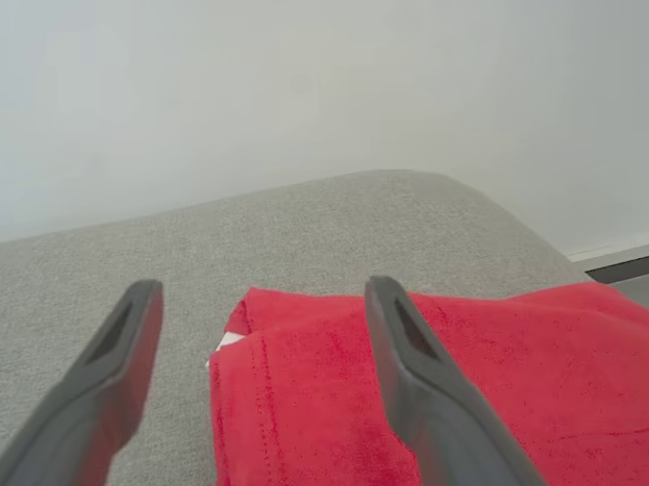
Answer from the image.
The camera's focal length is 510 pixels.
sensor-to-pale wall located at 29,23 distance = 39.6 centimeters
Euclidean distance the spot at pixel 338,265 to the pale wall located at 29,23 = 31.9 centimeters
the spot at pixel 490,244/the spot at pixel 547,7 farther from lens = The spot at pixel 547,7
